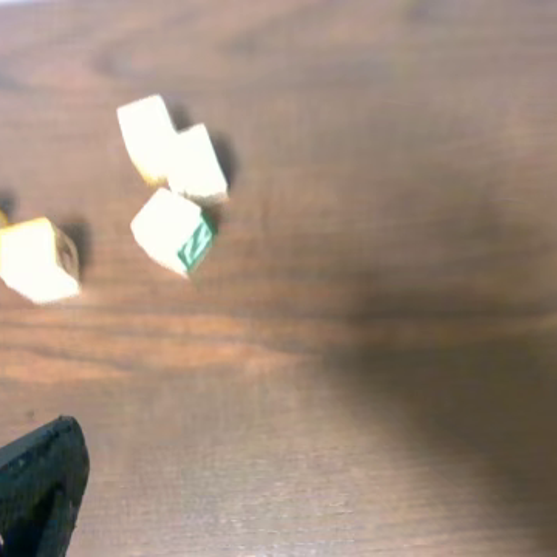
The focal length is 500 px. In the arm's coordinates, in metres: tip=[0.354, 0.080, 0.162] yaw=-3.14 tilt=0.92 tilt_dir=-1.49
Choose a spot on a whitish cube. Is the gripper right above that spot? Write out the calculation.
Whitish cube: pixel (146, 121)
Where the gripper would land: (358, 508)
Offset right in the image ≈ -0.125 m
Offset up in the image ≈ 0.214 m
Image right, in the arm's axes = (cos(yaw), sin(yaw)) = (cos(-3.14), sin(-3.14)) = (-1.000, -0.002)
Image up, in the arm's axes = (-sin(yaw), cos(yaw)) = (0.002, -1.000)
Move = offset right · image right + offset up · image up = -0.125 · (-1.000, -0.002) + 0.214 · (0.002, -1.000) = (0.125, -0.214) m
Goal = tip + move = (0.354, 0.080) + (0.125, -0.214) = (0.479, -0.134) m
Distance to move = √(0.125² + (-0.214)²) = 0.248 m
Lined up (within 0.02 m)? 0.248 ≥ 0.02, so no
